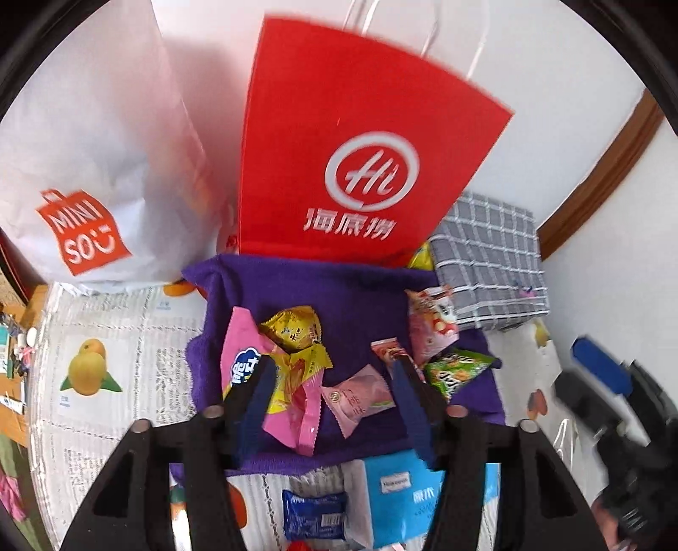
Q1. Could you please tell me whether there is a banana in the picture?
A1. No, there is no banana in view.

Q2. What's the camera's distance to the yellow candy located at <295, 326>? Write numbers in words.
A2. two hundred twenty-one millimetres

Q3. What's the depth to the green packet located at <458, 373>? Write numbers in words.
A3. two hundred fifty-two millimetres

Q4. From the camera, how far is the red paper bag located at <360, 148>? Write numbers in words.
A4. one hundred eighty-four millimetres

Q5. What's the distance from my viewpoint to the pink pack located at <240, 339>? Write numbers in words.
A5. one hundred ninety-eight millimetres

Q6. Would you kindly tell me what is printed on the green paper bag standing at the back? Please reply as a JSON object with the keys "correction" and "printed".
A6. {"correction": "The paper bag standing at the back is red, not green.", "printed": "a white circular logo reading 'Hi' with white Chinese characters below it"}

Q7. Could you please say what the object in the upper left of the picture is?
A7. It is a white bag with a red-orange Miniso logo on it.

